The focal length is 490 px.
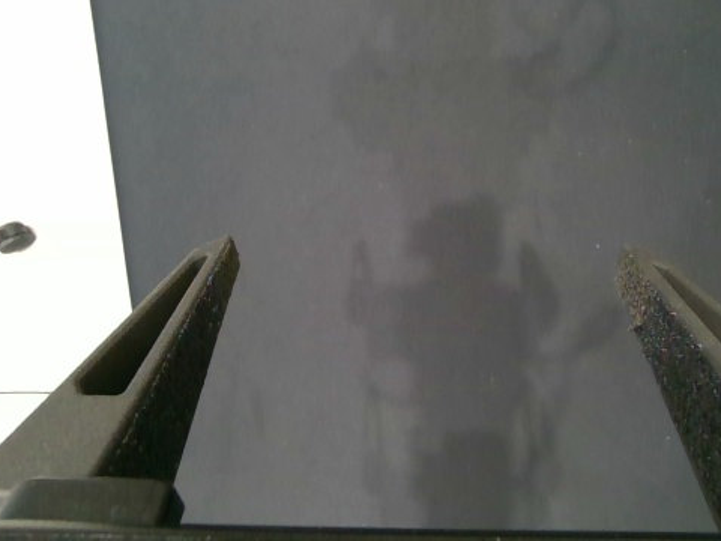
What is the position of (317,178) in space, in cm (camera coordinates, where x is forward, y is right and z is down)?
(32.5, -2.8, -6.1)

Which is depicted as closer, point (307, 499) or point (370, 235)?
point (370, 235)

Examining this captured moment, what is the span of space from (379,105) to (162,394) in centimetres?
26.3

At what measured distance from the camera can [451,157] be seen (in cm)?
30.7

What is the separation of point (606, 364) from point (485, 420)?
8.6 centimetres

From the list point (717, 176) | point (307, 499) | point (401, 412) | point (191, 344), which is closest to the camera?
point (191, 344)

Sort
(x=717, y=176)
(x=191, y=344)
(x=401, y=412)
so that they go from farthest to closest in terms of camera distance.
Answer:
(x=401, y=412), (x=717, y=176), (x=191, y=344)

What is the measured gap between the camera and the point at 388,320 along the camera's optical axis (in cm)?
33.1

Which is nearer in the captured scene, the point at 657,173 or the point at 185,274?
the point at 185,274

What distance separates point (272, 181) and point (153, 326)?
0.811 ft

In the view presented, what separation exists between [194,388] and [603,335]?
278 millimetres

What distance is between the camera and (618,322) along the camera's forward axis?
0.30 m

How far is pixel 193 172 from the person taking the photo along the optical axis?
341 mm

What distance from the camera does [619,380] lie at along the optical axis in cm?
30.5

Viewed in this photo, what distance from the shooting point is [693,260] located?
0.28m

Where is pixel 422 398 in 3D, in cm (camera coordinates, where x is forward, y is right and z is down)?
(33.3, 4.3, 8.8)

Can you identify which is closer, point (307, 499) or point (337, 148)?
point (337, 148)

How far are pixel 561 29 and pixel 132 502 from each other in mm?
318

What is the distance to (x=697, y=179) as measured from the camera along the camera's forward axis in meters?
0.28

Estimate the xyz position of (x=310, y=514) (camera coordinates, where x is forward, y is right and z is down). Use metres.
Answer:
(0.362, -0.037, 0.181)

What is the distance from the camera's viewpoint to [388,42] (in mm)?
304

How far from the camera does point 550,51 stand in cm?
28.6

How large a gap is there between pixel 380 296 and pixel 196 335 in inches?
9.22
